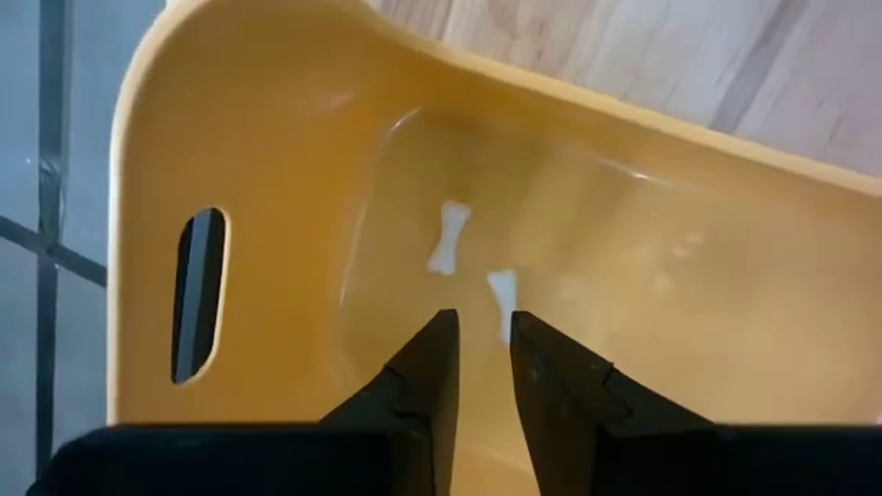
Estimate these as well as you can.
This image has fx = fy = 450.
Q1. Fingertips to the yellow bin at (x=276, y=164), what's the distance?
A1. about 6.5 centimetres

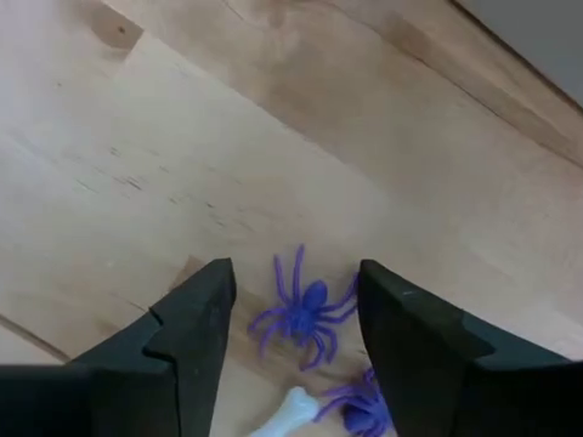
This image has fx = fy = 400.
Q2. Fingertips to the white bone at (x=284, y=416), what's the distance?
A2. about 3.8 centimetres

